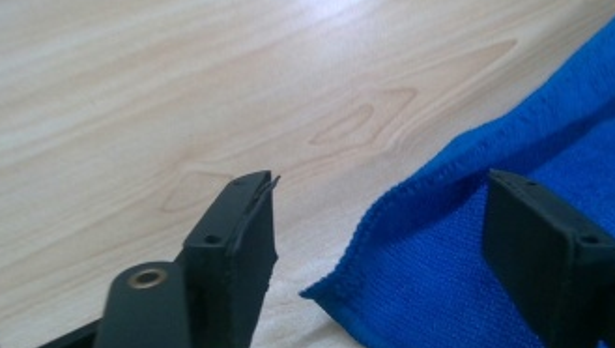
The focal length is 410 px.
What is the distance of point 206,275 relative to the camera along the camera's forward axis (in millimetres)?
71

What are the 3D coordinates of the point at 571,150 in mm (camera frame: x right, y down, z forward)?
(118, -11, 172)

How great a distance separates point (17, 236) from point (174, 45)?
113mm

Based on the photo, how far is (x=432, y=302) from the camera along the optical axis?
146 mm

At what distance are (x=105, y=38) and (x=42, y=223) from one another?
0.103 meters

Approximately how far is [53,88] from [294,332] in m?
0.161

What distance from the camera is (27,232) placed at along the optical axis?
0.542ft

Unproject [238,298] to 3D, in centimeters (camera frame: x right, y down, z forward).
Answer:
(-1.2, 2.3, 7.5)

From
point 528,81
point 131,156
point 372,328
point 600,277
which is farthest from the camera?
point 528,81

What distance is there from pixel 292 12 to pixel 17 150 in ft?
0.487

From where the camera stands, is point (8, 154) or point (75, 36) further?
point (75, 36)

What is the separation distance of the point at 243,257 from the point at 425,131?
13.5 cm

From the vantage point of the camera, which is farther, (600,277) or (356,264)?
(356,264)

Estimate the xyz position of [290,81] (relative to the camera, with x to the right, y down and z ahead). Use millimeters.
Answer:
(-8, -46, 203)

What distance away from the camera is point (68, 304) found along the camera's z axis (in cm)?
15.2

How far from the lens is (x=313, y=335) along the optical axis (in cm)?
14.5

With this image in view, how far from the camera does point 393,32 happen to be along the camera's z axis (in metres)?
0.221

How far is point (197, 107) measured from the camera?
196 millimetres

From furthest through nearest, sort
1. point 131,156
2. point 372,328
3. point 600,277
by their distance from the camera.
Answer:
1. point 131,156
2. point 372,328
3. point 600,277

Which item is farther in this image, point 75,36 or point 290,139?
point 75,36

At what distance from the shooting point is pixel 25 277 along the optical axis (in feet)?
0.514

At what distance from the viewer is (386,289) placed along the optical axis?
0.150 metres

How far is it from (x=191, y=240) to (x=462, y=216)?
11.8 centimetres
